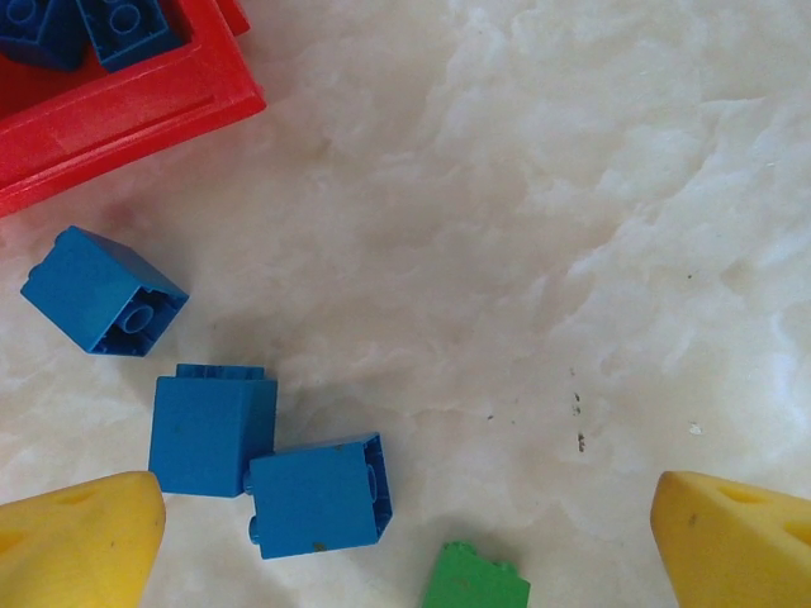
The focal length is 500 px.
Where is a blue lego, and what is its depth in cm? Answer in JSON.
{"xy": [322, 499], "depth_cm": 15.7}
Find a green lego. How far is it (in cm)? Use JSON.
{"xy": [469, 582], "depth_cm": 16.2}
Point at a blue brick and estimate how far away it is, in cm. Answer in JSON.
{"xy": [99, 291], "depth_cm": 17.7}
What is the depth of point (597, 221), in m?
0.19
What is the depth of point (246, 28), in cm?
21.8
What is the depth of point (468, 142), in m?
0.20
